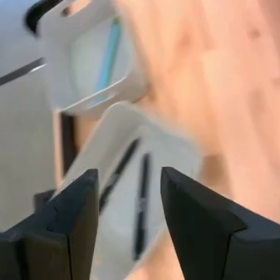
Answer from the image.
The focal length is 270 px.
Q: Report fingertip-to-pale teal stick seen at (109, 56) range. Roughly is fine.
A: 37 cm
